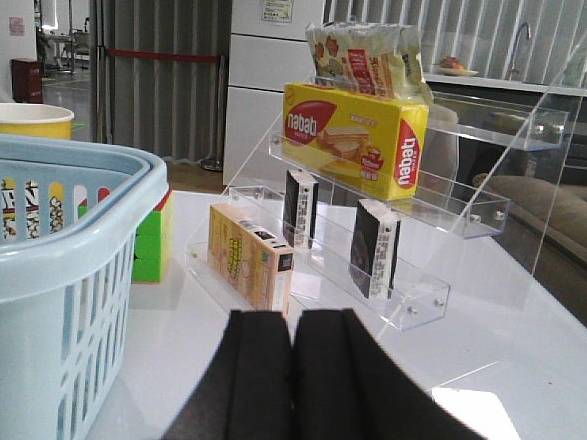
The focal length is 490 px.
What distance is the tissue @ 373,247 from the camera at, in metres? 0.412 m.
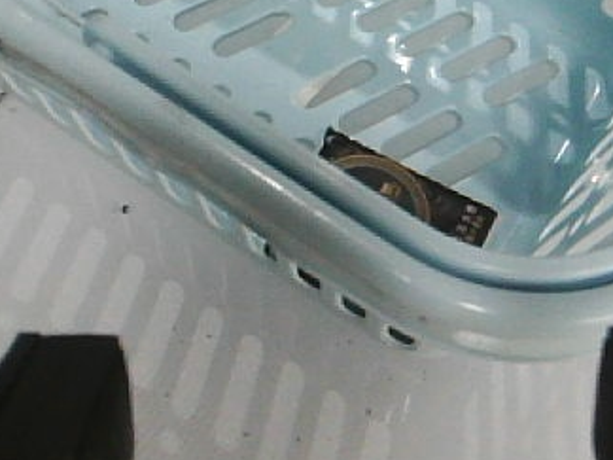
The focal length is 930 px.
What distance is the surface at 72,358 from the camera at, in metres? 0.106 m.
